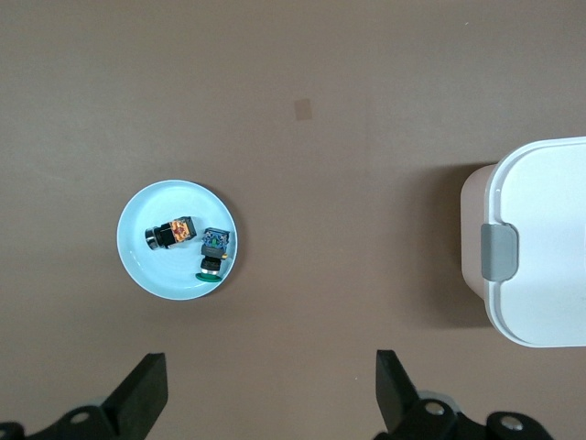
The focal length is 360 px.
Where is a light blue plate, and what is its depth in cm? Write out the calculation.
Location: (137, 266)
Edge pixels: (116, 240), (237, 240)
Apparent size = 237 - 116 = 121 px
Physical size ~ 18.5 cm
Distance = focal length * physical size / apparent size = 360 * 18.5 / 121 = 55.0 cm
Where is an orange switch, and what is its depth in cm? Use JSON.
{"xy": [171, 233], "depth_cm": 52.4}
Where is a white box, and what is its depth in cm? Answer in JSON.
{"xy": [540, 238], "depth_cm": 38.7}
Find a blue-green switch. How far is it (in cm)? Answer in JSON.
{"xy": [213, 250], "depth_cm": 52.4}
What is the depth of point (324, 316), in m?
0.562
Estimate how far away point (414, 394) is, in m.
0.116
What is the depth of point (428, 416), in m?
0.100
